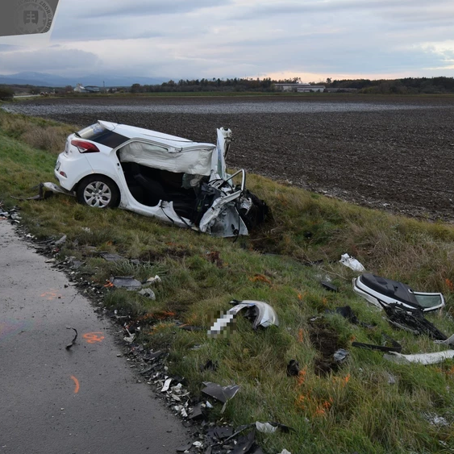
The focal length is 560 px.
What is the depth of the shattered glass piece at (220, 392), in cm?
403.5
